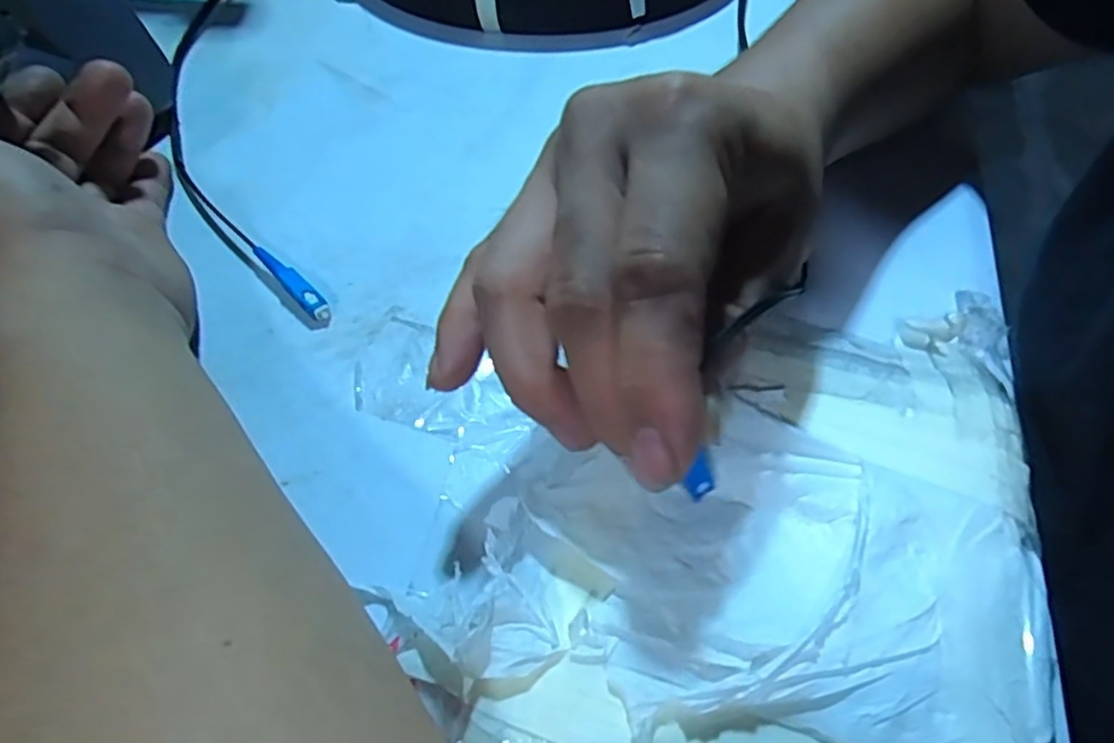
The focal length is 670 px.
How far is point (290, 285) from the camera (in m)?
0.279
